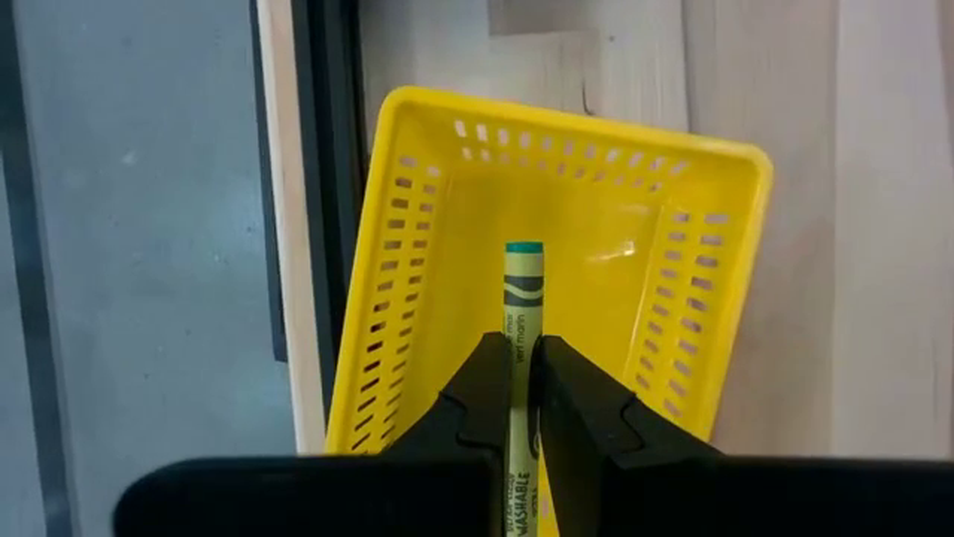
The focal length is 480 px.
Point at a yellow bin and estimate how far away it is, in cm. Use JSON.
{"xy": [403, 194], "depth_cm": 16.1}
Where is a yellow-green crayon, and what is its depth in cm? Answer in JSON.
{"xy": [523, 291], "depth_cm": 9.9}
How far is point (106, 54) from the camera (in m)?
1.054
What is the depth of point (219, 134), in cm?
104.3
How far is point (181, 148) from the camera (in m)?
1.057
